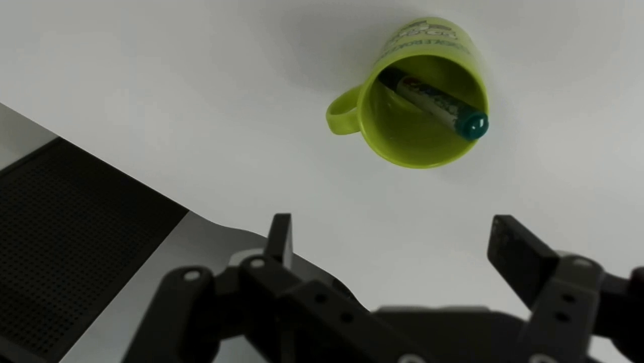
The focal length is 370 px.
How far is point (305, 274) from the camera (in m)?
0.891
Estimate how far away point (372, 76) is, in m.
0.241
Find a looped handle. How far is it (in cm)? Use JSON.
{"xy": [343, 115], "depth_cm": 28.0}
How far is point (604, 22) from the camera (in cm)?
26.8
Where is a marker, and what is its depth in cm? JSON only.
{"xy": [459, 116], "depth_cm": 23.1}
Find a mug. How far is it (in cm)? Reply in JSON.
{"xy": [430, 49], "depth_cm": 22.3}
